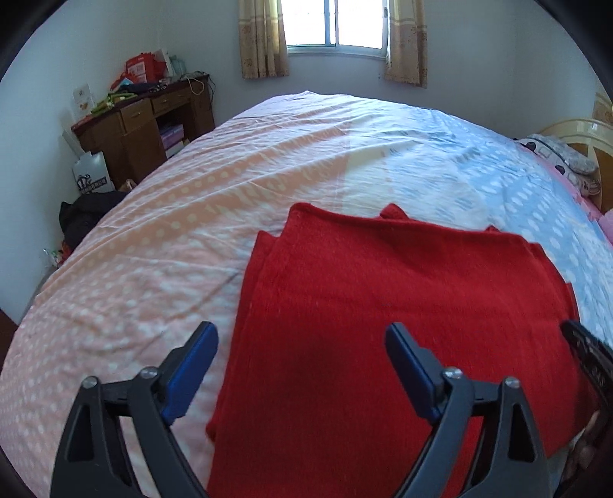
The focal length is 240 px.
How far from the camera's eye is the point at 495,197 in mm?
285

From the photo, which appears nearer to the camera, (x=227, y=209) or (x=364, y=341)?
(x=364, y=341)

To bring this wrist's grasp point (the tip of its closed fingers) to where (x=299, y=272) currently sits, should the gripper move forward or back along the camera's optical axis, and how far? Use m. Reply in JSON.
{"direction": "forward", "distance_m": 0.044}

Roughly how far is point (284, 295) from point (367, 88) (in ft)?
6.610

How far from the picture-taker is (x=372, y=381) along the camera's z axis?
0.374 feet

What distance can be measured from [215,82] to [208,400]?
2.340 metres

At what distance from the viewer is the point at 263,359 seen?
122 mm

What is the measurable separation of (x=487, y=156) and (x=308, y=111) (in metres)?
0.548

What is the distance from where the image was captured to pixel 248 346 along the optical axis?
0.127 m

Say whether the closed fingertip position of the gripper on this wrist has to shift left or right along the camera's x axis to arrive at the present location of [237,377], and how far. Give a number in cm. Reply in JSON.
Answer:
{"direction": "left", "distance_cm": 3.4}

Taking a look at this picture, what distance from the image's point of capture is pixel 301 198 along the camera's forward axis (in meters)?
0.264

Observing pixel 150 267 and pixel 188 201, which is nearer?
pixel 150 267

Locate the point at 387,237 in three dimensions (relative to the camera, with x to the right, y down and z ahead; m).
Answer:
(0.083, -0.022, 0.208)

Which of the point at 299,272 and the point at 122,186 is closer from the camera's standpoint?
the point at 299,272

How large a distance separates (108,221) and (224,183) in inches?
7.59

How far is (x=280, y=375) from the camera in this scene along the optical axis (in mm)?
116

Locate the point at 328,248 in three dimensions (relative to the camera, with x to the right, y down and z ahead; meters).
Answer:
(0.024, -0.010, 0.195)

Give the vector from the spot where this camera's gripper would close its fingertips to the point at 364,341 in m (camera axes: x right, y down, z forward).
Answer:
(0.040, 0.014, 0.002)

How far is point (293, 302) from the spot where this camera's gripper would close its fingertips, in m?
0.023

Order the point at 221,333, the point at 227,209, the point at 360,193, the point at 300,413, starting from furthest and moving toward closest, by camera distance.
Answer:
the point at 360,193
the point at 227,209
the point at 221,333
the point at 300,413

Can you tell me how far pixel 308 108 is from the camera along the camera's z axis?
65.6 cm

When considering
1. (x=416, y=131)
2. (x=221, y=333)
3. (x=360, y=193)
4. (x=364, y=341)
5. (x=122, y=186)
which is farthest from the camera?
(x=122, y=186)

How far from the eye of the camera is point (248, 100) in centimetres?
168.4

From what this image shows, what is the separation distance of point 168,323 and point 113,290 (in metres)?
0.079

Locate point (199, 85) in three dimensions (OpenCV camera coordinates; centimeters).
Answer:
(-84.5, -148.4, 143.0)

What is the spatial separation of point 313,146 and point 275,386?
0.361m

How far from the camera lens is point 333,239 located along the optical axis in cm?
20.2
